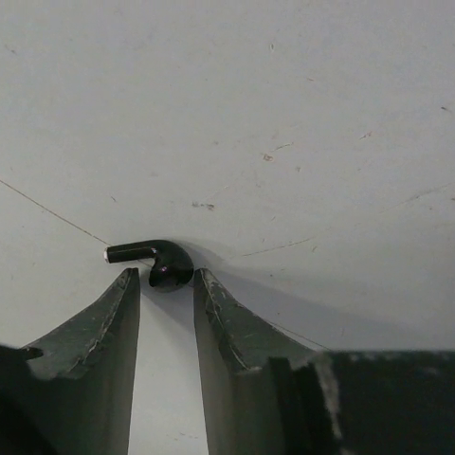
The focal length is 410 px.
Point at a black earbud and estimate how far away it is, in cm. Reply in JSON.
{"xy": [172, 268], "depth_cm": 14.4}
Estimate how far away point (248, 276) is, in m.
0.15
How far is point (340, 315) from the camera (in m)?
0.15
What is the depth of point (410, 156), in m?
0.13
